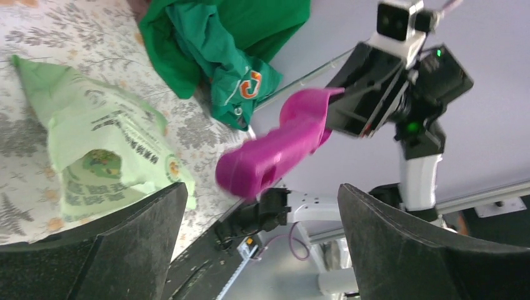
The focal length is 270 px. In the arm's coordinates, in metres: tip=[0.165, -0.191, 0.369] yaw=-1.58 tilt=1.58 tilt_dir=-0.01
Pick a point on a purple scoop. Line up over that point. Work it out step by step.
Purple scoop: pixel (254, 165)
Spot straight below the gripper: (262, 186)
Gap right in the picture ≈ -0.023 m
Gap up in the picture ≈ -0.005 m, after correcting for the viewing angle (in raw pixels, the point is above the landing spot)
Picture right, in the arm's axes = (cos(yaw), sin(yaw)) = (cos(-1.58), sin(-1.58)) = (-0.009, -1.000)
Picture up, in the arm's axes = (-sin(yaw), cos(yaw)) = (1.000, -0.009)
Move = gap right · picture right + gap up · picture up = -0.023 · (-0.009, -1.000) + (-0.005) · (1.000, -0.009) = (-0.005, 0.023) m
Target = tip + move = (0.165, -0.191) + (-0.005, 0.023) = (0.160, -0.168) m
Distance to move = √((-0.005)² + 0.023²) = 0.024 m
Lined up before moving (within 0.02 m)? 0.024 ≥ 0.02, so no
